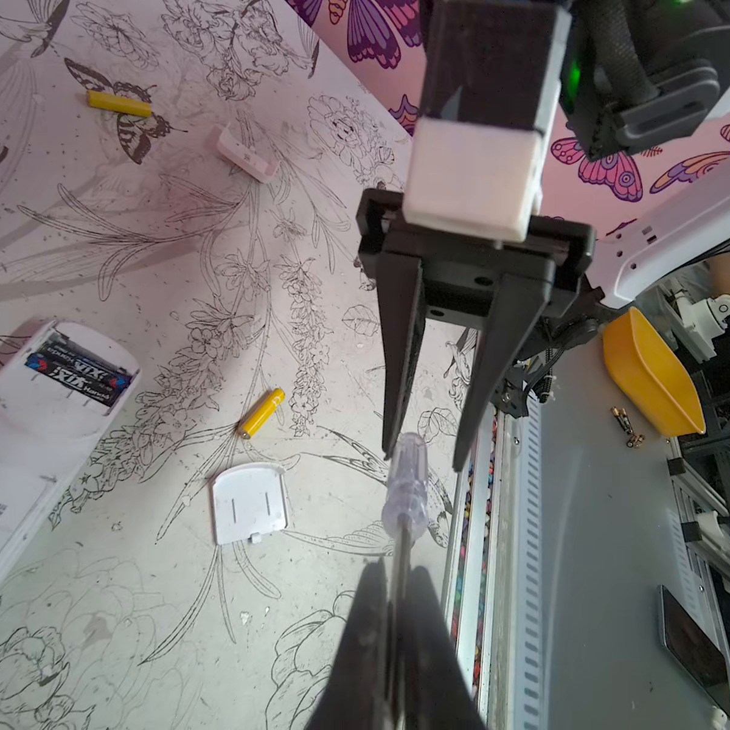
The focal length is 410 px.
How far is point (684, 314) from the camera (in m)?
1.253
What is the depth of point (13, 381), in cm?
21.0
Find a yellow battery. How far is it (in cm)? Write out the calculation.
Pixel: (269, 404)
Edge pixels: (241, 437), (282, 389)
Apparent size = sqrt((282 - 241)**2 + (437 - 389)**2) = 63 px
Actual size ~ 4.3 cm
Distance = focal length * actual size / apparent size = 410 * 4.3 / 63 = 28.0 cm
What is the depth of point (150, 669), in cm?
21.4
